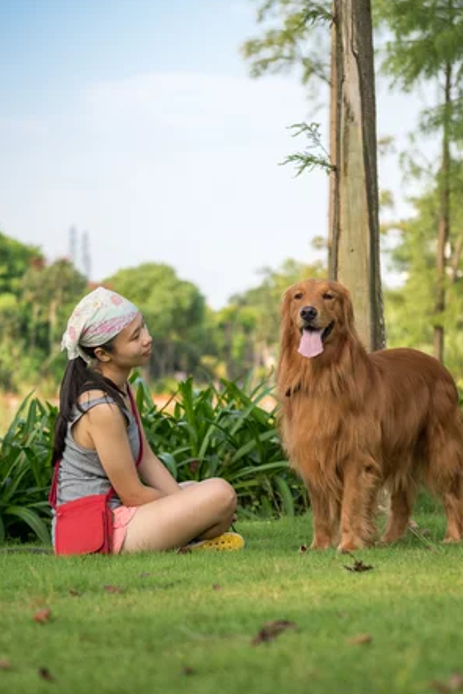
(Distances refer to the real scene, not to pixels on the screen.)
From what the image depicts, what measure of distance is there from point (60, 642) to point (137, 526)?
2.13 m

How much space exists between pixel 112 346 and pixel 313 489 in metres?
1.32

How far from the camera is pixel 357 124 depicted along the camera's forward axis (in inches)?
277

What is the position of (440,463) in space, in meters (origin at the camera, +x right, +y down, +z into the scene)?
(1.19, 0.66, 6.09)

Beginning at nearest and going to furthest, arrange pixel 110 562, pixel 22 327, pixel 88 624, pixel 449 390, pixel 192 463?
pixel 88 624
pixel 110 562
pixel 449 390
pixel 192 463
pixel 22 327

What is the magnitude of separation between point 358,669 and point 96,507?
111 inches

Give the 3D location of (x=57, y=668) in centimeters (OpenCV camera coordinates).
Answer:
(-47, 88, 294)

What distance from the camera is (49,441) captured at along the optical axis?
23.9ft

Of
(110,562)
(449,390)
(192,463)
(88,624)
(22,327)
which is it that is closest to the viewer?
(88,624)

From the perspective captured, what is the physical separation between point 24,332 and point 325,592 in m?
68.8

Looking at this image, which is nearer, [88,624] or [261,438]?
[88,624]

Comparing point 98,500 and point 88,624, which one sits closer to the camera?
point 88,624

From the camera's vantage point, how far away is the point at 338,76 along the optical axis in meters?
7.12

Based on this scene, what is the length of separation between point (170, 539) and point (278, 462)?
2249mm

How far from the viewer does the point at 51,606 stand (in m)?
3.86

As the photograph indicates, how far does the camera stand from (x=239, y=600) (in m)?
3.84

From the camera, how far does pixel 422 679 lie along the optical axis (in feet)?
8.71

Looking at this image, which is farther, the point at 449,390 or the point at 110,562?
the point at 449,390

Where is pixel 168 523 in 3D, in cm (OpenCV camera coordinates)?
(-31, 88, 536)

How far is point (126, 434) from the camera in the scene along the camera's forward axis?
5376mm

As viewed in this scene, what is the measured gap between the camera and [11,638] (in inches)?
131

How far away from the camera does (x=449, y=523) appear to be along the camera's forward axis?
5993 millimetres

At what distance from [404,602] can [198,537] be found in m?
2.04
